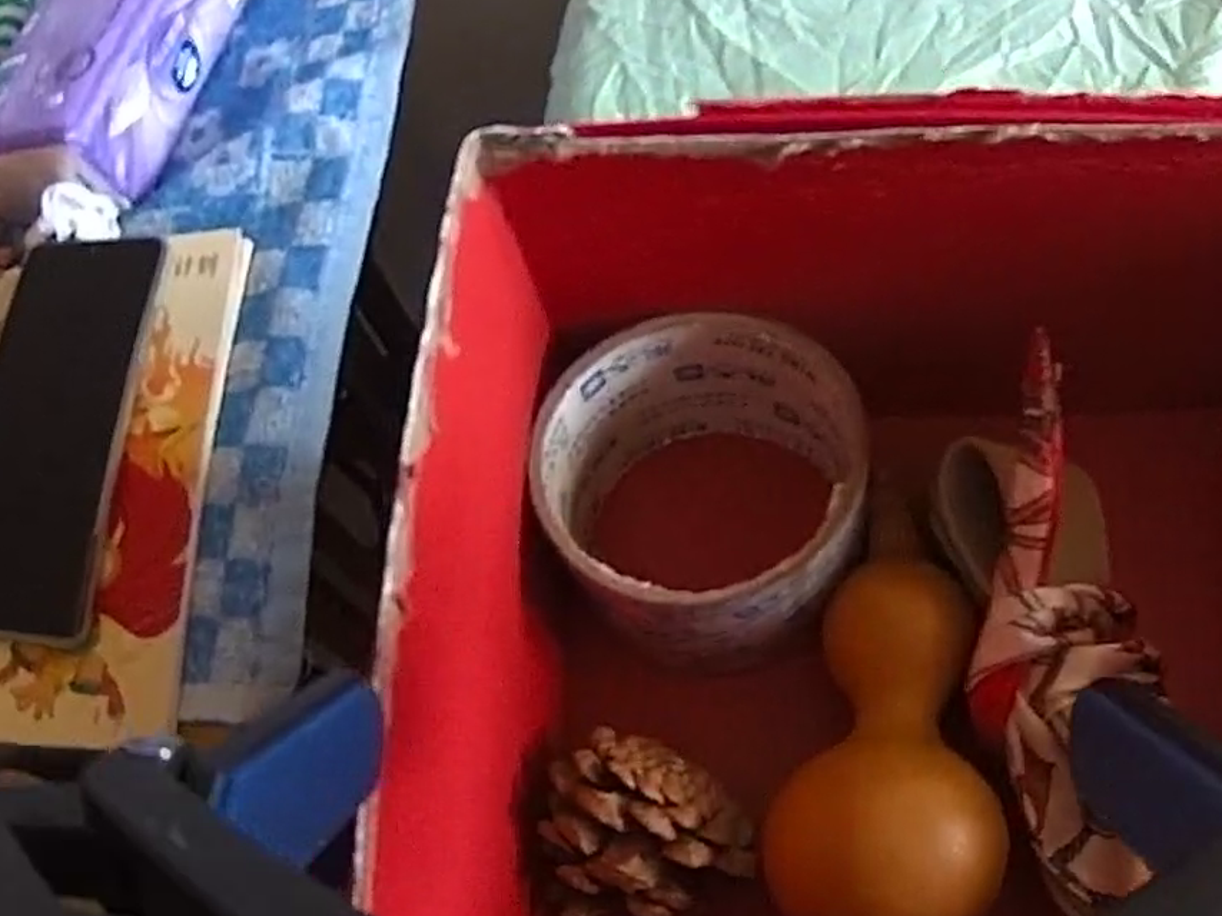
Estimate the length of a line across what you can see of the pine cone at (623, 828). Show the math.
Real span ≈ 5.0 cm
Edges: (538, 823), (753, 837)
Span in pixels = √((753 − 538)² + (837 − 823)²) = 215 px
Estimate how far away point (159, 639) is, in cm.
31.7
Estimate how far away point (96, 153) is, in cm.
37.9
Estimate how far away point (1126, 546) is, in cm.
29.9
